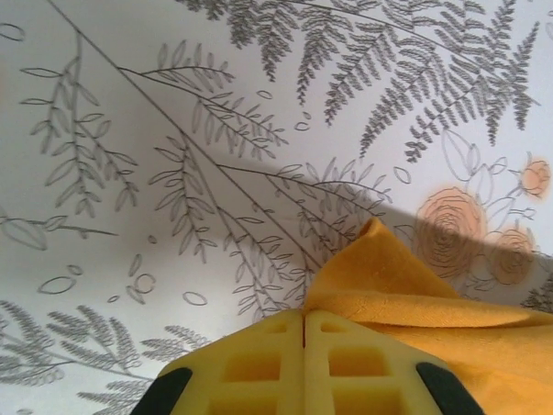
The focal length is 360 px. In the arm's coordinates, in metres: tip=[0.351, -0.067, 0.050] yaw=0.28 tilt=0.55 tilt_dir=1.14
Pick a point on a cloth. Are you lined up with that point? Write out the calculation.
Cloth: at (518, 357)
Spot straight below the gripper: (266, 289)
Offset right in the picture ≈ 0.094 m
Offset up in the picture ≈ -0.032 m
Picture right, in the arm's axes = (cos(yaw), sin(yaw)) = (cos(0.28), sin(0.28)) = (0.961, 0.276)
Picture up, in the arm's axes = (-sin(yaw), cos(yaw)) = (-0.276, 0.961)
Move = offset right × picture right + offset up × picture up = 0.094 × (0.961, 0.276) + (-0.032) × (-0.276, 0.961) = (0.099, -0.005) m
New position = tip + move = (0.351, -0.067) + (0.099, -0.005) = (0.450, -0.072) m
Distance to move = √(0.099² + (-0.005)²) = 0.099 m
Lined up (within 0.02 m)? 0.099 ≥ 0.02, so no
